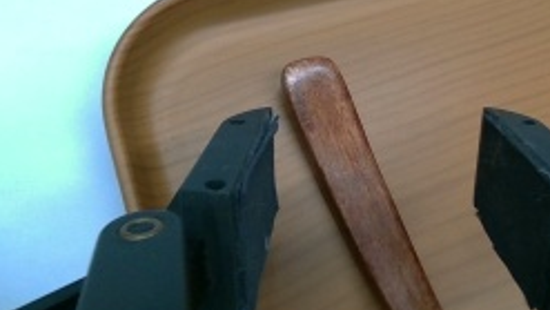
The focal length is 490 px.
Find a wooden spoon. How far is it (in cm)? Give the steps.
Position in the image: (315, 83)
Edge pixels: (358, 250), (403, 230)
Size in the image = √((403 − 358)² + (250 − 230)²) = 49 px
Actual size ≈ 1.2 cm
Distance = focal length × actual size ÷ size in the image = 490 × 1.2 ÷ 49 = 12.0 cm
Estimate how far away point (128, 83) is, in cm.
11.5
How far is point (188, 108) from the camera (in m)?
0.121
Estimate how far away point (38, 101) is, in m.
0.116
